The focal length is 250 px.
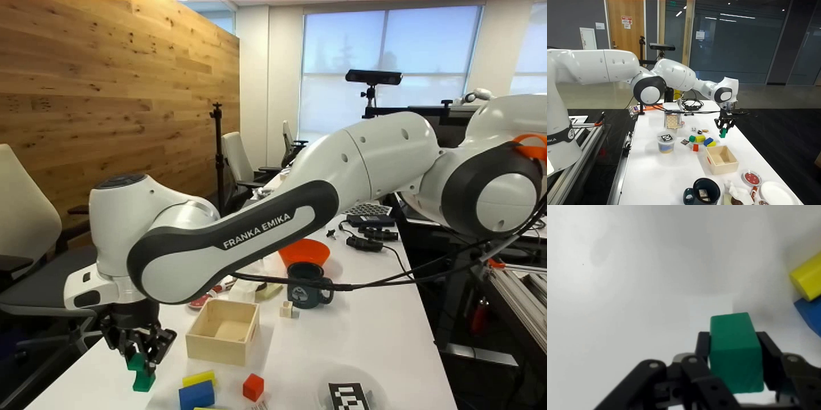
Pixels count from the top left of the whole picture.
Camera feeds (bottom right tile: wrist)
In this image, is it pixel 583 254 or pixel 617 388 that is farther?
pixel 583 254

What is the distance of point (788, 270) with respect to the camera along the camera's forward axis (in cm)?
22.1

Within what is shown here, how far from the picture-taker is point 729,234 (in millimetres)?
217

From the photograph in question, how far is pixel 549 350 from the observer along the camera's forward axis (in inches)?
10.13

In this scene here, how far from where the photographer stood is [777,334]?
0.781ft

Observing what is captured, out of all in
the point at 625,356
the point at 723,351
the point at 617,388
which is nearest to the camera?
the point at 617,388

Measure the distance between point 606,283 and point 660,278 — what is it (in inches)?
1.99

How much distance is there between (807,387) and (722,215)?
0.524ft

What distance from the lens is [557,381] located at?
0.879ft

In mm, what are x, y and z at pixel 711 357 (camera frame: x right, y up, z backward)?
(16, -29, -146)

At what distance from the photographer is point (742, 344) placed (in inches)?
5.77

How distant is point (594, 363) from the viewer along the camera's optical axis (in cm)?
26.0

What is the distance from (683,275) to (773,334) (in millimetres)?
102

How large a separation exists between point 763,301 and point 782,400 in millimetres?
126

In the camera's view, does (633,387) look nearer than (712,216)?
Yes

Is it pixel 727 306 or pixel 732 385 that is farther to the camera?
pixel 727 306

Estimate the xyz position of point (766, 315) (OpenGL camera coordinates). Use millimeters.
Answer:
(77, -8, -234)

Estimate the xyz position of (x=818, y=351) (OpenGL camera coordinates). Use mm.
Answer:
(128, -42, -240)

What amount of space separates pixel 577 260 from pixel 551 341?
0.09 m

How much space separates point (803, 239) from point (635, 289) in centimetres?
15.2

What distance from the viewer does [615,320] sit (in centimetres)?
24.5

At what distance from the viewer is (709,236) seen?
219 millimetres

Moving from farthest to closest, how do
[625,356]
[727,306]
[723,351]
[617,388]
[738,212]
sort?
[625,356], [727,306], [738,212], [723,351], [617,388]
